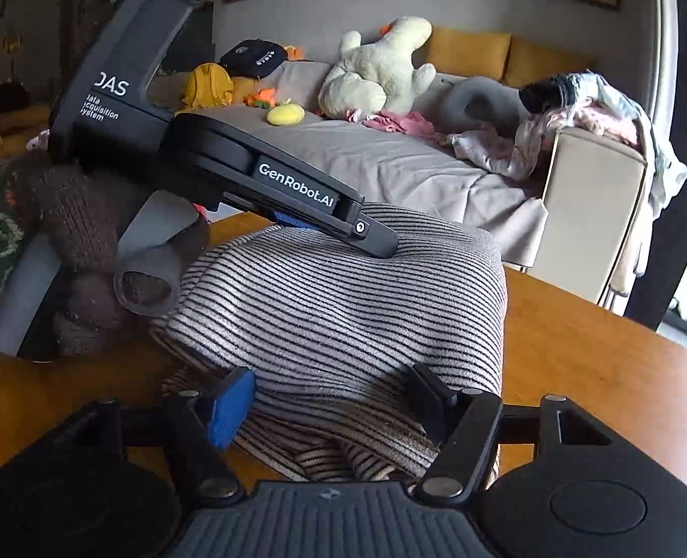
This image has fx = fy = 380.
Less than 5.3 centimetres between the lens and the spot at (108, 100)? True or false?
false
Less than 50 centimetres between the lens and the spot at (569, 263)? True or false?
false
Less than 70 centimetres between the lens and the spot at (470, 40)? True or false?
false
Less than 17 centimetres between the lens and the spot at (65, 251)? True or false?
true
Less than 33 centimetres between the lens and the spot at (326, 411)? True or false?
true
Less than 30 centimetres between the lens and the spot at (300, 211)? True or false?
true
